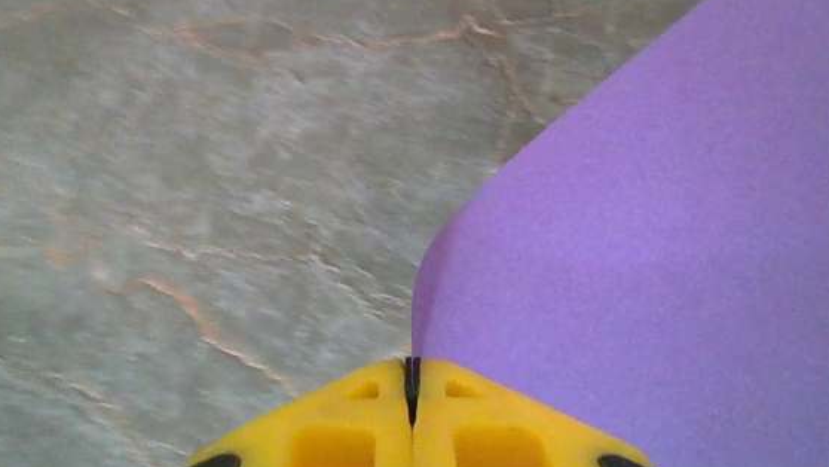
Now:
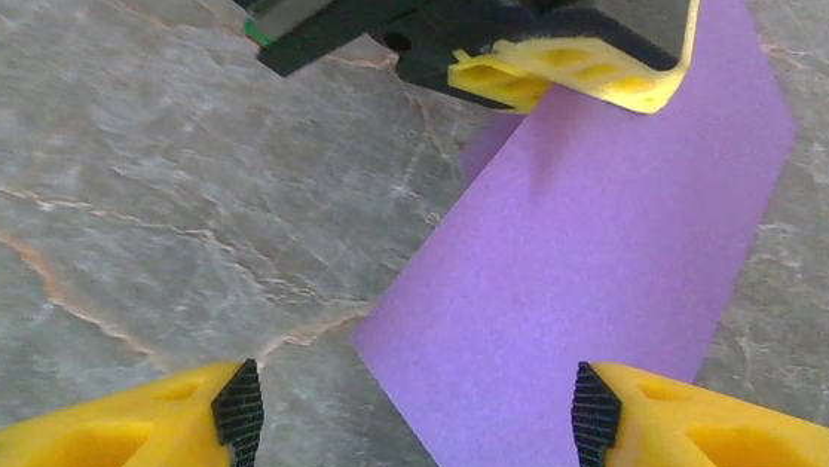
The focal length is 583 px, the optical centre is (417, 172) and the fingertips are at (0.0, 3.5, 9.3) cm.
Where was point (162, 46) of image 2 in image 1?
[253, 80]
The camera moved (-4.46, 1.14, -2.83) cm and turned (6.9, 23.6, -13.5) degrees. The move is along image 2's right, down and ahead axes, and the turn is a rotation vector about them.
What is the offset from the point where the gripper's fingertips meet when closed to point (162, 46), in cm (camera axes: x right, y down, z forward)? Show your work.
In image 1: (253, 80)
Lens distortion: small
With the camera's turn undone = (253, 80) rotated by (-6.9, -23.6, 13.5) degrees = (-25, 63)
Shift in x = -25 - 162 = -187 px
Pixels from centre = -25 - 417 = -442 px
Depth = (focal length * move right - pixels from centre * move ahead) / shift = (583 * (-4.46) - (-442) * (-2.83)) / (-187) = (-2600.18 - 1250.86) / (-187) = -3851.04 / (-187) = 20.6 cm
Right of the camera = (x - centre x) * depth / focal length = (162 - 417) * 20.6 / 583 = -9.0 cm
Down from the camera = (y - centre y) * depth / focal length = (46 - 172) * 20.6 / 583 = -4.5 cm
Offset = (right, down, depth) - fingertips = (-9.0, -4.5, 20.6) - (0.0, 3.5, 9.3) = (-9.0, -8.0, 11.3) cm
Between the fingers? no
